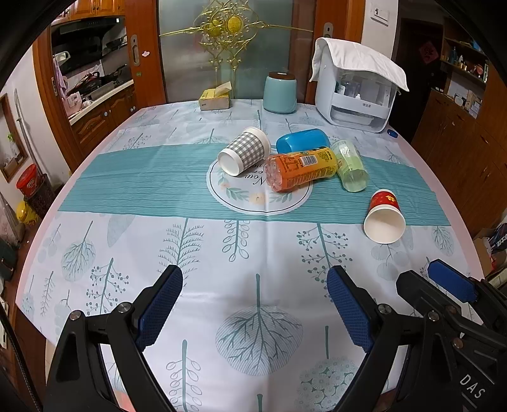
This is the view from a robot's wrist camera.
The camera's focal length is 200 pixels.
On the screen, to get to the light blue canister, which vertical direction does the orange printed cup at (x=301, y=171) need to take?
up
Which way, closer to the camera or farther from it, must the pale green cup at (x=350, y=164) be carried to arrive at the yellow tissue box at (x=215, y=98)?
farther
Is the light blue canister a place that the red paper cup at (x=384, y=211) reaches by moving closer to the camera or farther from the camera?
farther
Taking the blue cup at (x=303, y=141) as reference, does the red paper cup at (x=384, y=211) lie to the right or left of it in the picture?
right
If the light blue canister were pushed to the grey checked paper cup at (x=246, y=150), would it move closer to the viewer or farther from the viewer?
closer
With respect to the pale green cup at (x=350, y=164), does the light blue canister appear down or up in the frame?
up
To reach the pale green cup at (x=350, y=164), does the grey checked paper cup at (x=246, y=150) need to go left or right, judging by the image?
right
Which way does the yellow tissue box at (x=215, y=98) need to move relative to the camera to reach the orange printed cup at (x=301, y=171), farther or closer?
closer
